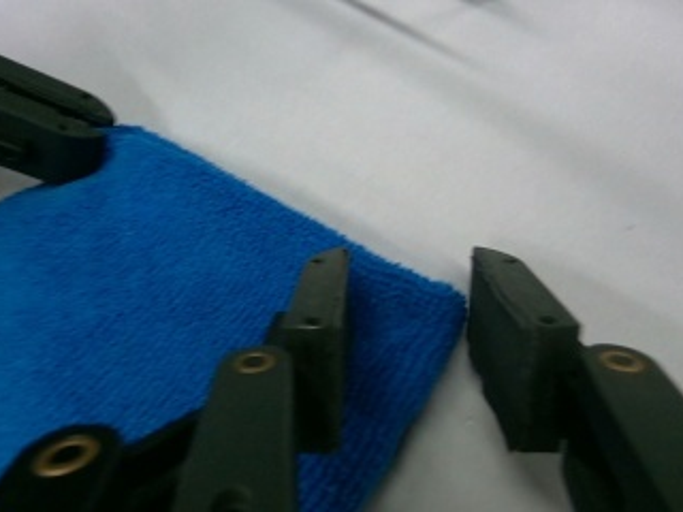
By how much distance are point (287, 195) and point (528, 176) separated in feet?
0.231

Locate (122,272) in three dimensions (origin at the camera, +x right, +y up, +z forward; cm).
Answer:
(-5.7, -0.4, 12.5)

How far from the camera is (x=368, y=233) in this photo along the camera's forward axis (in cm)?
12.9

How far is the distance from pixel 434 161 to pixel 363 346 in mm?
65

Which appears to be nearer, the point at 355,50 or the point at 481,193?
the point at 481,193

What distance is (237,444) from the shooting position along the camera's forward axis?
5.2 cm

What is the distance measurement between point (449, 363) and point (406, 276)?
0.020m

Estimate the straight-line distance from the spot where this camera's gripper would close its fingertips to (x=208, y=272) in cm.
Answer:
4.9

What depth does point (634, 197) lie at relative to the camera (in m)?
0.112

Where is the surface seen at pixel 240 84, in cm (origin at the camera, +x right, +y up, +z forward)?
(-3.7, 6.3, 17.2)

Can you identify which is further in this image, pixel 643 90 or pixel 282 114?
pixel 282 114

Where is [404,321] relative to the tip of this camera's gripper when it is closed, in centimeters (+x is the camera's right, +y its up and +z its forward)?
(-0.3, -0.7, -1.8)

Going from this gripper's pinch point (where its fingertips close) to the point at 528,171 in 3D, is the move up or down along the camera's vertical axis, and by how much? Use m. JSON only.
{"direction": "up", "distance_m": 0.029}

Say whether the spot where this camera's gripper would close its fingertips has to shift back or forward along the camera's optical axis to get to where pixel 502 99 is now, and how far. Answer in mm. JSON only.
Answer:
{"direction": "forward", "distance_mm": 24}

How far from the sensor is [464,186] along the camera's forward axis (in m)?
0.127

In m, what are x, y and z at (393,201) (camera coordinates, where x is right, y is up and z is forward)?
(0.015, 0.015, 0.132)

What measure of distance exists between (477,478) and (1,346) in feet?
0.394

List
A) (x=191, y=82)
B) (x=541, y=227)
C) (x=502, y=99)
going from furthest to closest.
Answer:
(x=191, y=82)
(x=502, y=99)
(x=541, y=227)

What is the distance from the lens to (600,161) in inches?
4.66

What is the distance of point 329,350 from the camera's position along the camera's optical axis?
7.0 cm

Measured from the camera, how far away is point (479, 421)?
0.331ft

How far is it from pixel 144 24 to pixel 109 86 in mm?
36

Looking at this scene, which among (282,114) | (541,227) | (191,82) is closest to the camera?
(541,227)

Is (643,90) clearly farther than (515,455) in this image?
Yes

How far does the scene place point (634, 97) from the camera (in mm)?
123

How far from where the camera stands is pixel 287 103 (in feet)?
0.527

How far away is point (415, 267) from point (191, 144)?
0.094 metres
